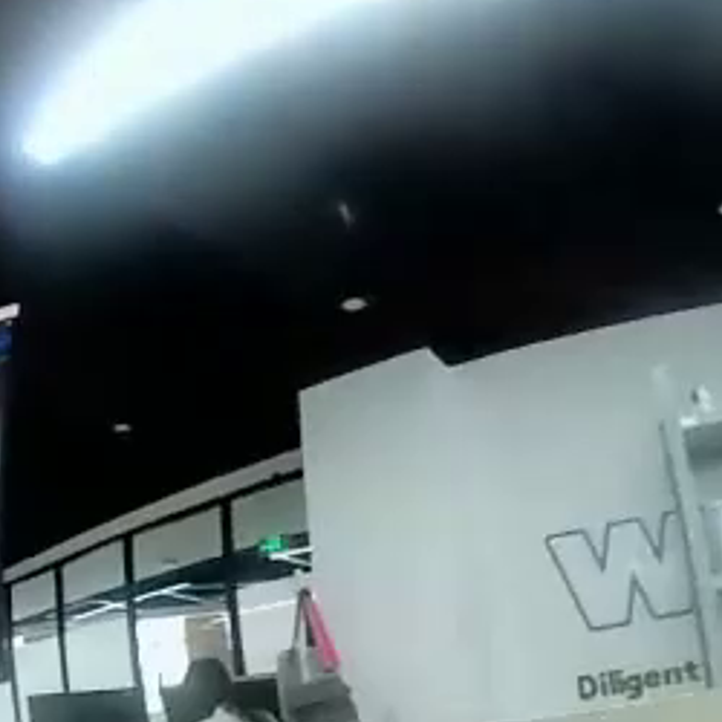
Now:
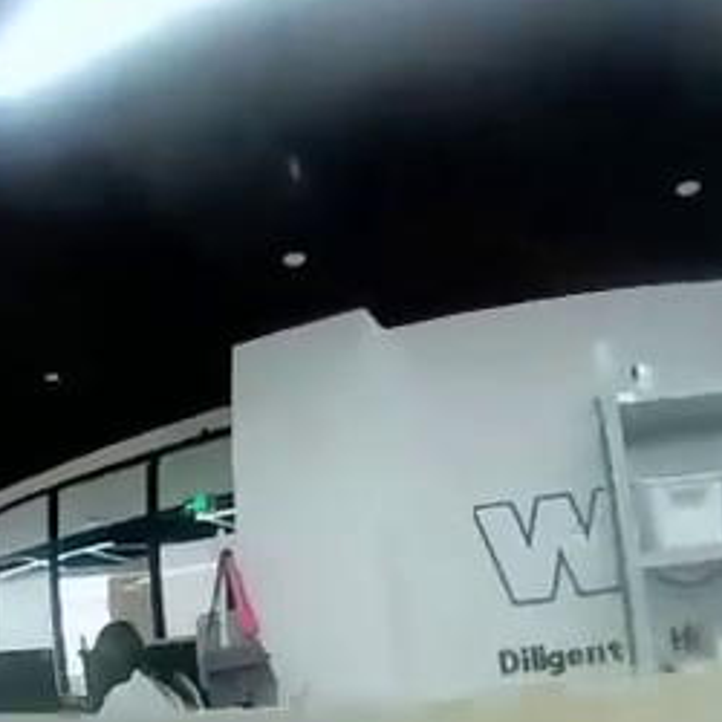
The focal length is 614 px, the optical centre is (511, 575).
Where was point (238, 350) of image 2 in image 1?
[305, 395]
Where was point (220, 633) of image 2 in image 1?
[301, 669]
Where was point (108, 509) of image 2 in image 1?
[183, 552]
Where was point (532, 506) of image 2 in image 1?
[604, 533]
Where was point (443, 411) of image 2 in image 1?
[511, 444]
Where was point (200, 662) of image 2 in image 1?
[282, 697]
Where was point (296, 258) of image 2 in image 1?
[355, 303]
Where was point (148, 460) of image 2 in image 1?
[220, 504]
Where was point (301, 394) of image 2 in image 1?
[370, 434]
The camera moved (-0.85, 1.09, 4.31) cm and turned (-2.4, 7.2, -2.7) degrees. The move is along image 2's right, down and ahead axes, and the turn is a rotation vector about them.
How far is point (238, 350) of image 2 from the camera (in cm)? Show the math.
In image 1: (305, 395)
Lens distortion: too large to triangulate
Depth by eye ~ 273.8 cm
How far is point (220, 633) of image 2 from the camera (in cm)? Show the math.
In image 1: (301, 669)
Lens distortion: too large to triangulate
Depth by eye ~ 248.3 cm
